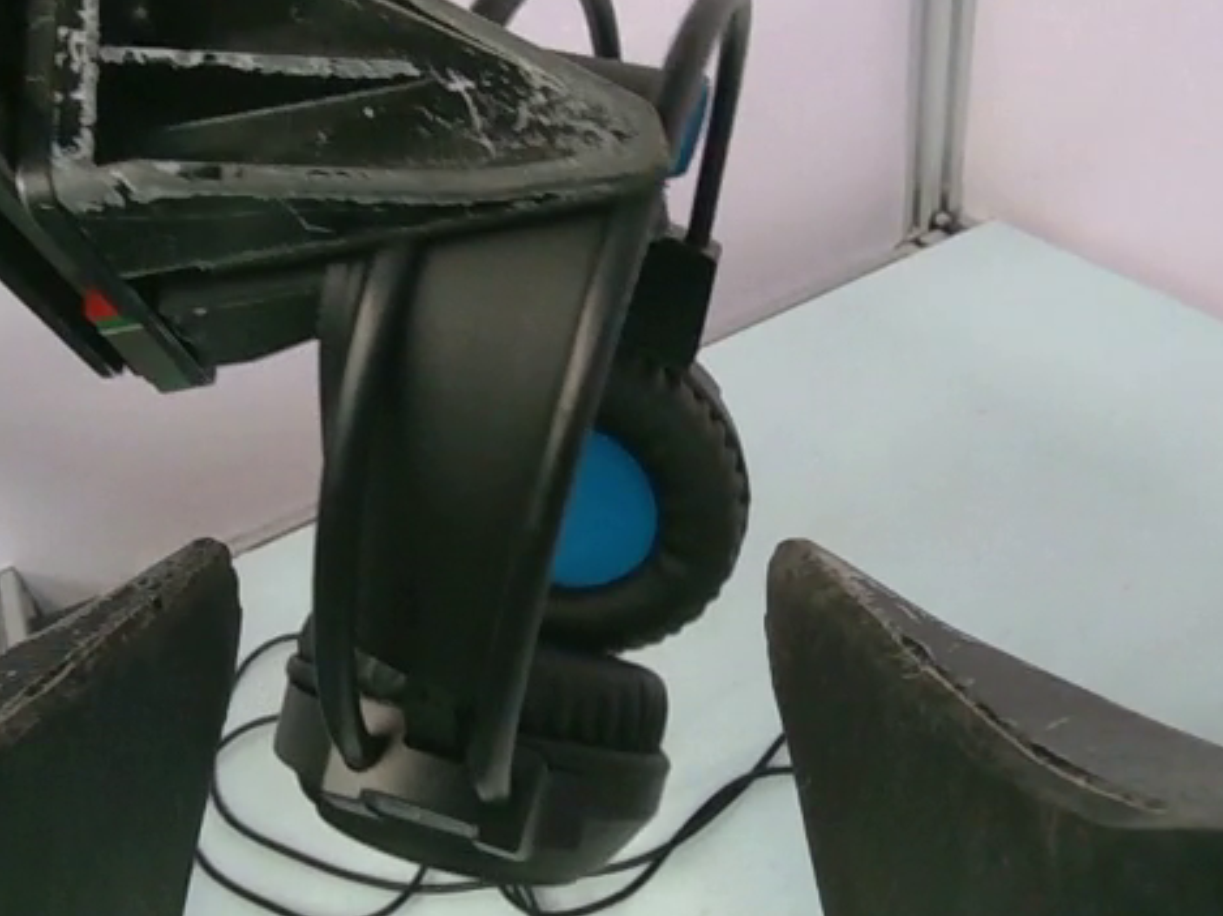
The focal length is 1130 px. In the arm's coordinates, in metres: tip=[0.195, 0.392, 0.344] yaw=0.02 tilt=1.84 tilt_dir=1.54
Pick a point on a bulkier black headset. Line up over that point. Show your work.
Bulkier black headset: pixel (473, 724)
Going straight down, the gripper lands: below the image
Error right in the image ≈ -0.013 m
Error up in the image ≈ 0.014 m
Image right, in the arm's axes = (cos(yaw), sin(yaw)) = (cos(0.02), sin(0.02)) = (1.000, 0.020)
Image up, in the arm's axes = (-sin(yaw), cos(yaw)) = (-0.020, 1.000)
Move = error right · image right + error up · image up = -0.013 · (1.000, 0.020) + 0.014 · (-0.020, 1.000) = (-0.013, 0.014) m
Goal = tip + move = (0.195, 0.392) + (-0.013, 0.014) = (0.182, 0.406) m
Length of the move = √((-0.013)² + 0.014²) = 0.019 m
Already lined up (within 0.02 m)? 0.019 < 0.02, so yes
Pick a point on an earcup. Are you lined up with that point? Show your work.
Earcup: pixel (666, 418)
Going straight down, the gripper lands: below the image
Error right in the image ≈ 0.028 m
Error up in the image ≈ 0.062 m
Image right, in the arm's axes = (cos(yaw), sin(yaw)) = (cos(0.02), sin(0.02)) = (1.000, 0.020)
Image up, in the arm's axes = (-sin(yaw), cos(yaw)) = (-0.020, 1.000)
Move = error right · image right + error up · image up = 0.028 · (1.000, 0.020) + 0.062 · (-0.020, 1.000) = (0.027, 0.063) m
Goal = tip + move = (0.195, 0.392) + (0.027, 0.063) = (0.222, 0.455) m
Length of the move = √(0.027² + 0.063²) = 0.069 m
Lined up (within 0.02 m)? 0.069 ≥ 0.02, so no
